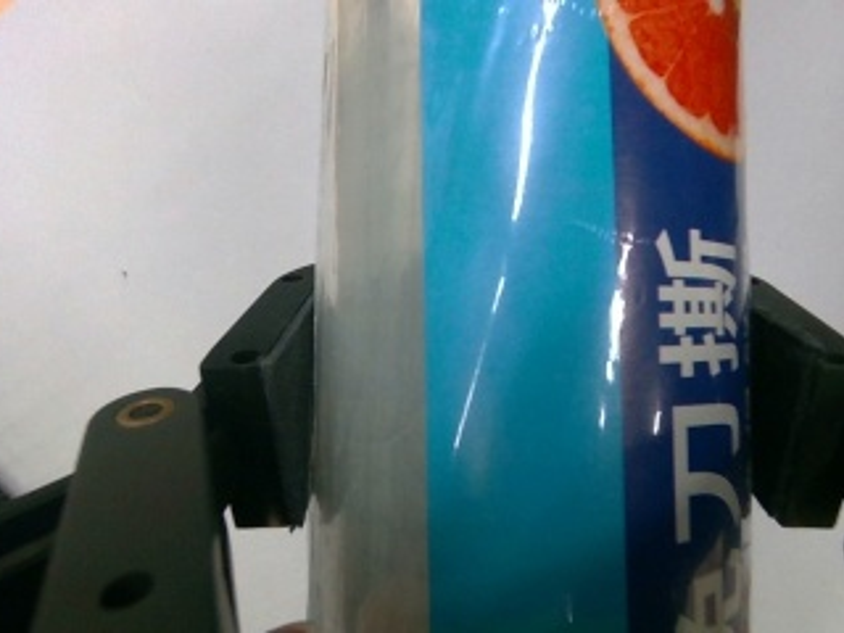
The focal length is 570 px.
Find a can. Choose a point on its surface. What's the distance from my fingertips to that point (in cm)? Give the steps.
Where the fingertips would meet: at (529, 349), depth ≈ 11.2 cm
Can: at (534, 452), depth ≈ 6.5 cm
Ahead = object depth - fingertip depth = 6.5 - 11.2 = -4.7 cm
Right of the fingertips ≈ -0.4 cm
Down from the fingertips ≈ 0.9 cm
Distance = sqrt(ahead^2 + right^2 + down^2) = sqrt((-4.7)^2 + (-0.4)^2 + 0.9^2) = 4.8 cm
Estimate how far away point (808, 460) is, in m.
0.08
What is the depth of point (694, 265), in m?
0.07
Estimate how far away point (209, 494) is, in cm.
5.9
